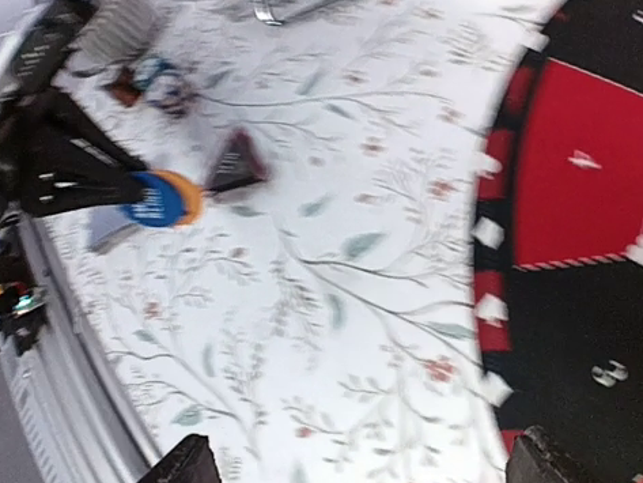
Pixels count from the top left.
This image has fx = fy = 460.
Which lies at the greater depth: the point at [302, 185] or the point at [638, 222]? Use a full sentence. Out of the point at [302, 185] and the point at [638, 222], the one further from the camera is the point at [302, 185].
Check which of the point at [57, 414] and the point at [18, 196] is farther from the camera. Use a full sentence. In this photo, of the point at [57, 414] and the point at [18, 196], the more distant one is the point at [57, 414].
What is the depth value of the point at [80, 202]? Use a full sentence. In camera coordinates, the point at [80, 202] has a depth of 26.3 cm.
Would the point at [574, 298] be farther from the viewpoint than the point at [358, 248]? No.
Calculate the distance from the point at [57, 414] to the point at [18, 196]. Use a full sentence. The straight-line distance between the point at [57, 414] and the point at [18, 196] is 26.0 cm.
